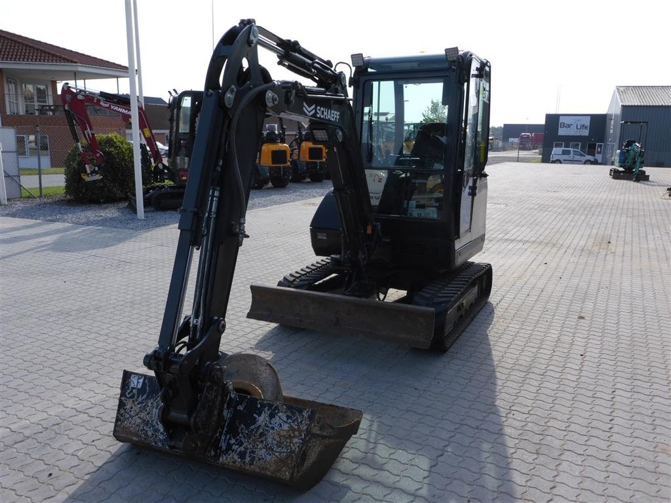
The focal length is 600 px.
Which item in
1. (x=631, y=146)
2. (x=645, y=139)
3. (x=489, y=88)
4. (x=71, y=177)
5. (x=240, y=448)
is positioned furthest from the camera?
(x=645, y=139)

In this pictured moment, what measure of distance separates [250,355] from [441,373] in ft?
6.71

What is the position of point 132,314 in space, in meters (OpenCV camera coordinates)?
(-2.33, 0.73, 6.90)

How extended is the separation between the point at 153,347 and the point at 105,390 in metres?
0.96

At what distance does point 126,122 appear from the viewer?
1711 centimetres

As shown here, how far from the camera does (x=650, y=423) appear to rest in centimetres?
452

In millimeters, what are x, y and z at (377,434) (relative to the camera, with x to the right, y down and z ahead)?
(303, 1314, 4305)

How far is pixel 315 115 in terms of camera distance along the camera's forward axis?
182 inches

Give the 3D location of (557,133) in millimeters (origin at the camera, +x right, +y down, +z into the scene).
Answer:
(20447, -10811, 55156)

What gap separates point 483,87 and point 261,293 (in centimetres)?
326

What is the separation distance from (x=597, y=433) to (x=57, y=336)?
201 inches

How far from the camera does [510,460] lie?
13.1 feet

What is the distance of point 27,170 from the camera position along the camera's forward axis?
88.3 feet

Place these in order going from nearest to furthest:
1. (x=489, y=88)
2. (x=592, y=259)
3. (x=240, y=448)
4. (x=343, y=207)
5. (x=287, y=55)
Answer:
(x=240, y=448), (x=287, y=55), (x=343, y=207), (x=489, y=88), (x=592, y=259)

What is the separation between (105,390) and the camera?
195 inches

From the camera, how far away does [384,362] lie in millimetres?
5656

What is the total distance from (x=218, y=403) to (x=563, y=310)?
507 centimetres

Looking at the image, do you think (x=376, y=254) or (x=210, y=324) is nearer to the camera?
(x=210, y=324)

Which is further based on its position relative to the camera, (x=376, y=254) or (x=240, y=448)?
(x=376, y=254)

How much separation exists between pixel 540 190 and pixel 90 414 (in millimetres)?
20377

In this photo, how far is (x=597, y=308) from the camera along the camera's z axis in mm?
7367

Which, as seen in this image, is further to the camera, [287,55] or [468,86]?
[468,86]

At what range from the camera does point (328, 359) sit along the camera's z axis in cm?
572
